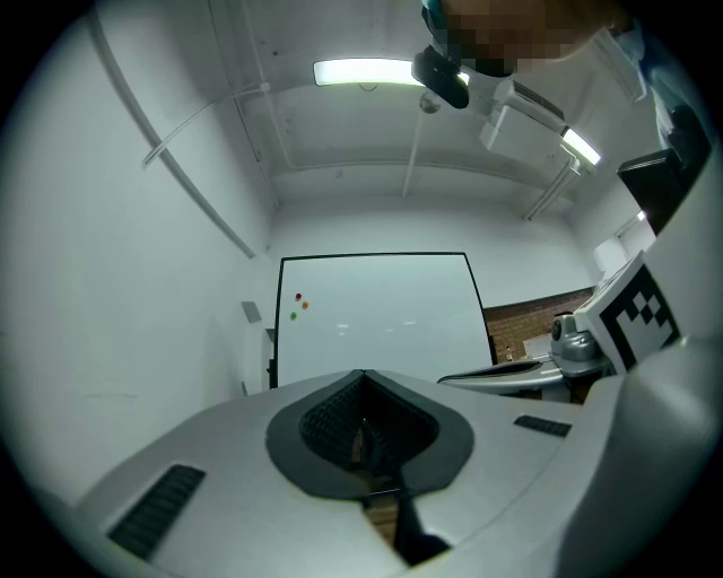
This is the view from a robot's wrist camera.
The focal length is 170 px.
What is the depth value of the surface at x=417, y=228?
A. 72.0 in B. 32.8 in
A.
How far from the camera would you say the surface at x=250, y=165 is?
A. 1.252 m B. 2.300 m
A.
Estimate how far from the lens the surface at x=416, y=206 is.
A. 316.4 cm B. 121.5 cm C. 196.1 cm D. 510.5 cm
C.
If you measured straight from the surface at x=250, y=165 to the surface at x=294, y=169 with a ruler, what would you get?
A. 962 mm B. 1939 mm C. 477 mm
C.
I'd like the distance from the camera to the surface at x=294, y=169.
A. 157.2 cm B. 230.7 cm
A.
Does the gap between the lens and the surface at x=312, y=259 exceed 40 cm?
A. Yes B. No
A.
